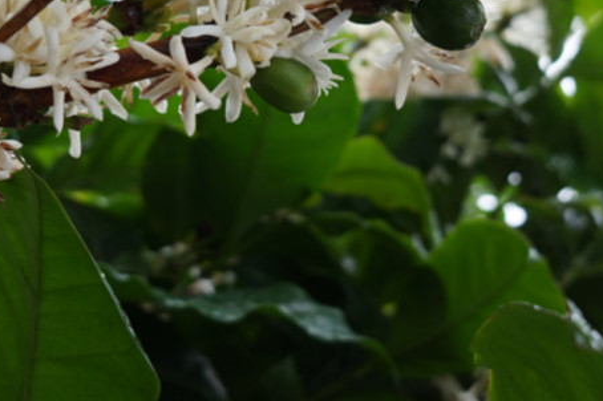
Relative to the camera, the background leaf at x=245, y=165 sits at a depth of 43 centimeters.
